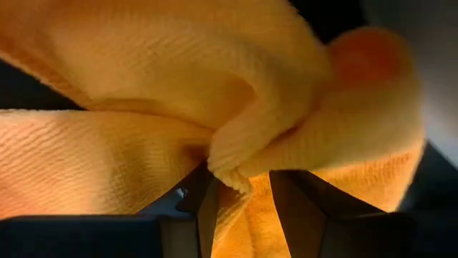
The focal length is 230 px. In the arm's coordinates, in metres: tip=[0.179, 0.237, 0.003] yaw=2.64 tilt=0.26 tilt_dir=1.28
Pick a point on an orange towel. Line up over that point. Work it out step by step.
Orange towel: pixel (230, 166)
Spot straight below the gripper: (251, 168)
Offset right in the picture ≈ -0.011 m
Offset up in the picture ≈ 0.018 m
Picture right, in the arm's axes = (cos(yaw), sin(yaw)) = (cos(2.64), sin(2.64)) = (-0.877, 0.481)
Picture up, in the arm's axes = (-sin(yaw), cos(yaw)) = (-0.481, -0.877)
Move = offset right * picture right + offset up * picture up = -0.011 * (-0.877, 0.481) + 0.018 * (-0.481, -0.877) = (0.001, -0.021) m
Goal = tip + move = (0.179, 0.237) + (0.001, -0.021) = (0.180, 0.216) m
Distance to move = sqrt(0.001^2 + (-0.021)^2) = 0.021 m
Lined up before the move (within 0.02 m)? 0.021 >= 0.02, so no
